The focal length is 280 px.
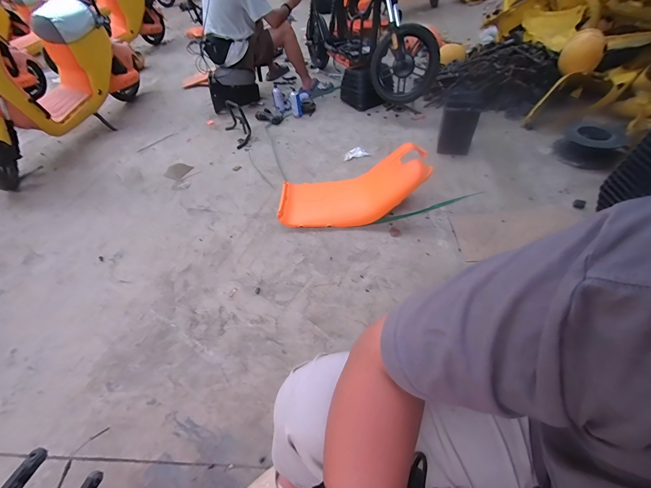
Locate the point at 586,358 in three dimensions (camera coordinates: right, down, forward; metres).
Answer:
(0.139, 0.061, 0.150)

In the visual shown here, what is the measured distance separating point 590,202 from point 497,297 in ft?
5.35

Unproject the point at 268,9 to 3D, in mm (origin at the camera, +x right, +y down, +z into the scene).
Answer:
(-398, -1645, 1969)

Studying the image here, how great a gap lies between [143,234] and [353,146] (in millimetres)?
1295

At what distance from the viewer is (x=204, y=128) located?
6.927 ft

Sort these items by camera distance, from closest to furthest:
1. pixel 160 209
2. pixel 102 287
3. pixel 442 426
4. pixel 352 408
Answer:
1. pixel 352 408
2. pixel 442 426
3. pixel 102 287
4. pixel 160 209

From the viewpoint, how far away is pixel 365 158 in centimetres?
171.9

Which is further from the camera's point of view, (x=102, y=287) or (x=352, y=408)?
(x=102, y=287)

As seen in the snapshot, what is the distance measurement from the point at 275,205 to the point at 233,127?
1062mm

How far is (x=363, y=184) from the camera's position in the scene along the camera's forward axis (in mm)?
1243

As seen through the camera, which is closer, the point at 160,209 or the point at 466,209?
the point at 466,209

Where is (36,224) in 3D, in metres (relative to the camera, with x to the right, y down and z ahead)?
(-1.564, -0.103, 1.524)

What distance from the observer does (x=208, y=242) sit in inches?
51.14

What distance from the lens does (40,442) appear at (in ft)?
2.67

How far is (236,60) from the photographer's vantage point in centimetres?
210.6

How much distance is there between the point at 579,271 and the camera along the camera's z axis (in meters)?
0.16

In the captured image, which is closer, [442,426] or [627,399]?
[627,399]

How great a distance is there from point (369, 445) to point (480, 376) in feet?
0.44

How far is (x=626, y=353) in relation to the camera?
0.459 ft

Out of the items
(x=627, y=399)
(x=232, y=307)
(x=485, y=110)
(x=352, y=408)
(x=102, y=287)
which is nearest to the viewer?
(x=627, y=399)

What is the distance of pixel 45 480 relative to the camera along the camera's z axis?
0.76 m

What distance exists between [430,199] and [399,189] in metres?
0.33

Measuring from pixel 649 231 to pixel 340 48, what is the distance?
2565mm
